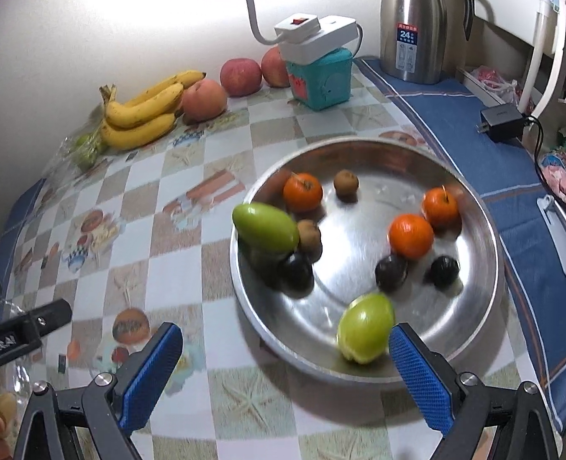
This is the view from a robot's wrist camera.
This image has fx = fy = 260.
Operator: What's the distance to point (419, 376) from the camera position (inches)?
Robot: about 2.8 inches
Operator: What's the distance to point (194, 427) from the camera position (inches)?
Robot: about 6.1 inches
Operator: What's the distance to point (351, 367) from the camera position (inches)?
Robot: about 6.1 inches
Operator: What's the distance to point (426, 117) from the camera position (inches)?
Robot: about 12.3 inches
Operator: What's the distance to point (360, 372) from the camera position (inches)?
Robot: about 5.8 inches
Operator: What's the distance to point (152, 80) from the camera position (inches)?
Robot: about 16.4 inches
